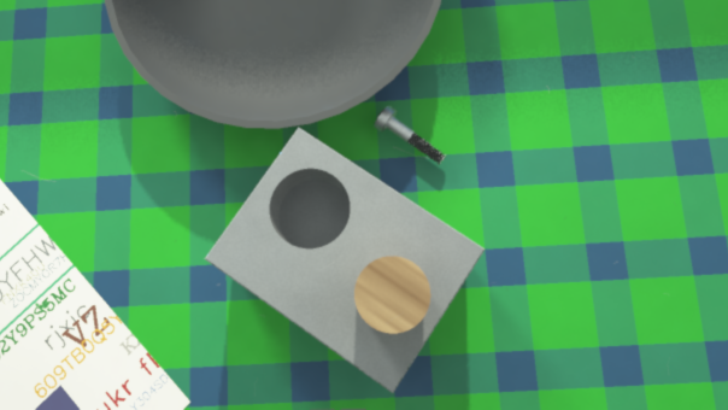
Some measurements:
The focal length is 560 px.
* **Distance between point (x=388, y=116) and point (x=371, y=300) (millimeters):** 96
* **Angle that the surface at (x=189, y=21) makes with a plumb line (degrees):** 64
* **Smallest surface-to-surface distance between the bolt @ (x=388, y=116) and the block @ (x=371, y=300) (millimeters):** 25
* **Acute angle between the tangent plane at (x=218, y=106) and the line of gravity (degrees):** 34
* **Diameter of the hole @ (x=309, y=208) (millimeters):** 29
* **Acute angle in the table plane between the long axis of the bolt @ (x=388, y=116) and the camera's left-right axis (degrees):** 37
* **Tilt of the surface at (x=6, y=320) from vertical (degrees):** 90
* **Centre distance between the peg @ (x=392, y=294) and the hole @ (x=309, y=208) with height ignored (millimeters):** 41
